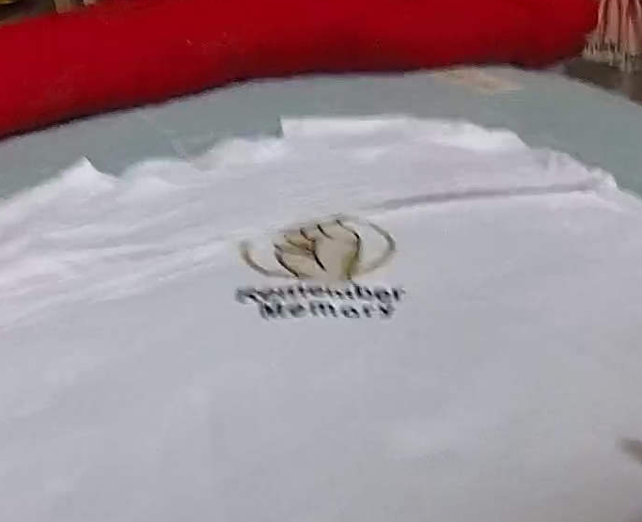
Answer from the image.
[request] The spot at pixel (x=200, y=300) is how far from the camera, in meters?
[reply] That's 0.320 m.
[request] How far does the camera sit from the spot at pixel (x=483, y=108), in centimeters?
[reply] Depth: 70.0 cm.
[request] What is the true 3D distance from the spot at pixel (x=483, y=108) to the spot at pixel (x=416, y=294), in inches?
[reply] I get 17.1 in.
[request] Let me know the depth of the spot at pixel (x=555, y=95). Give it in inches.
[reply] 30.8 in.
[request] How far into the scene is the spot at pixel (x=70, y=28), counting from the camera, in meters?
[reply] It's roughly 0.733 m from the lens.
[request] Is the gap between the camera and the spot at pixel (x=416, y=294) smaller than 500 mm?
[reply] yes
